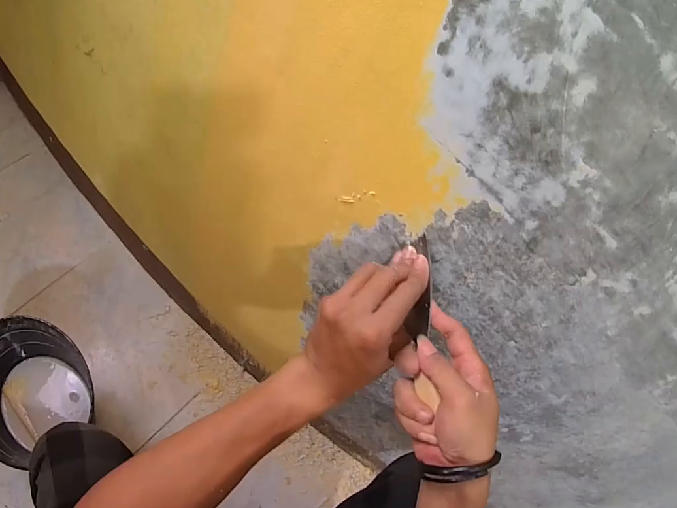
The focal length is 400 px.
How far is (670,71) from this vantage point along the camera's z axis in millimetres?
158

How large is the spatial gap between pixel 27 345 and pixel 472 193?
0.666m

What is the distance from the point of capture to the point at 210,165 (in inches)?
18.58

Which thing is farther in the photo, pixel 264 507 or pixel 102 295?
pixel 102 295

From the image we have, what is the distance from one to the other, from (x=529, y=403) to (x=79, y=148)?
929 mm

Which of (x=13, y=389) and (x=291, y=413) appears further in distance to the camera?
(x=13, y=389)

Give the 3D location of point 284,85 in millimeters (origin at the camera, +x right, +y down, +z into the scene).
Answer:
(-48, -150, 335)

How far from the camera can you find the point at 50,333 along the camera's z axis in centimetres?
49.8

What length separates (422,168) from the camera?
0.308 meters

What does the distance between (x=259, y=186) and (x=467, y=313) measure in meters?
0.259

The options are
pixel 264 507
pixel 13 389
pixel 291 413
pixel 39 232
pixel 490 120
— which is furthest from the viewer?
pixel 39 232

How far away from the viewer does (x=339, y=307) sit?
316mm

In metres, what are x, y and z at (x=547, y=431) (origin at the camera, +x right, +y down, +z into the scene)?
(0.249, 0.215, 0.400)

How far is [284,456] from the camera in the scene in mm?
734

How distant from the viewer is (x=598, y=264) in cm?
26.3

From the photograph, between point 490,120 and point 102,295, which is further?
point 102,295

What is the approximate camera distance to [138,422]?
0.664 metres

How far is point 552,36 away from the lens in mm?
194

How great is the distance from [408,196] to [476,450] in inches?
8.33

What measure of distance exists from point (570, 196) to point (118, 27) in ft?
1.824

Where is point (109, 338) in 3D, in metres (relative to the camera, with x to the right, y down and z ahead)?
(-0.466, 0.183, 0.718)

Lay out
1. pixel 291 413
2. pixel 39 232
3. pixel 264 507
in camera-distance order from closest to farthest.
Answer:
pixel 291 413, pixel 264 507, pixel 39 232

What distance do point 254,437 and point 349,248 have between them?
209mm
